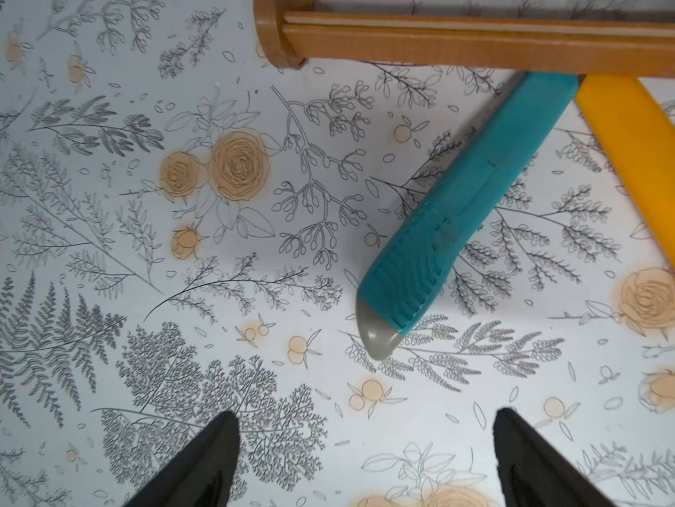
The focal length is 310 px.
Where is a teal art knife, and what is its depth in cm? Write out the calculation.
Pixel: (464, 217)
Edges: (433, 186), (482, 222)
Apparent size = sqrt((482 - 433)^2 + (222 - 186)^2) = 61 px
Actual size ≈ 2.8 cm
Distance from the camera = focal length * actual size / apparent size = 310 * 2.8 / 61 = 14.2 cm
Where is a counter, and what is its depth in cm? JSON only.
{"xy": [112, 271], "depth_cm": 20.0}
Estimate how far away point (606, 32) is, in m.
0.12
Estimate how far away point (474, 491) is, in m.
0.15
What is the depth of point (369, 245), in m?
0.17
